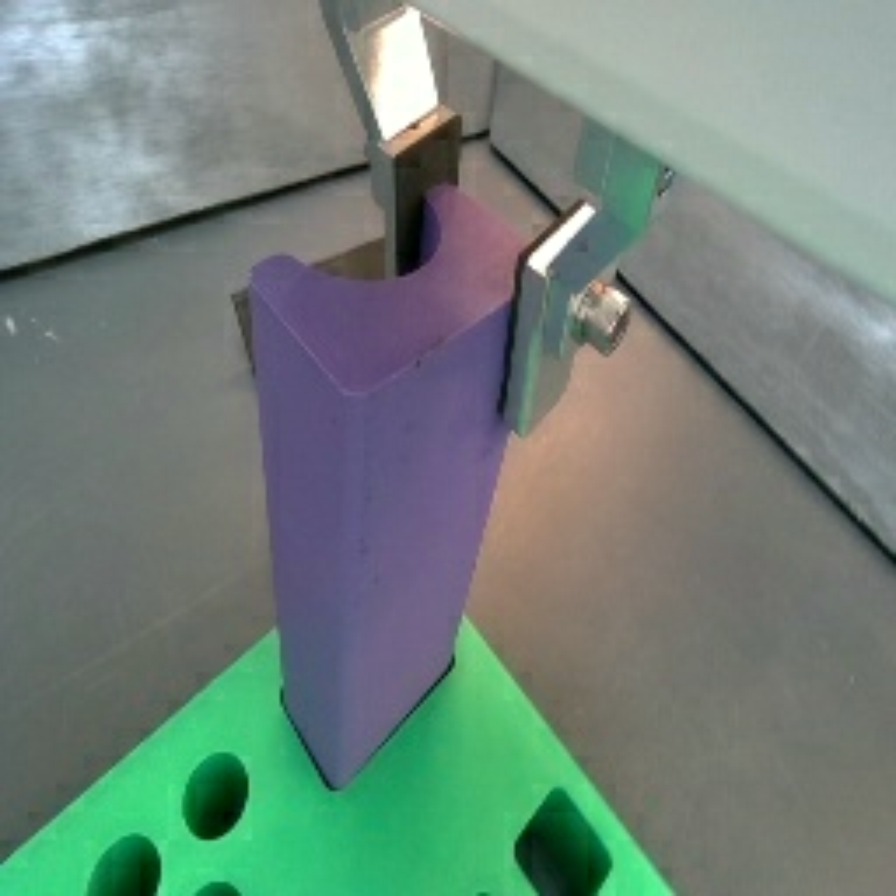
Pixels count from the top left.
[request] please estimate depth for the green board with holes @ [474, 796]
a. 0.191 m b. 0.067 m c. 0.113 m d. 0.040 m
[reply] a
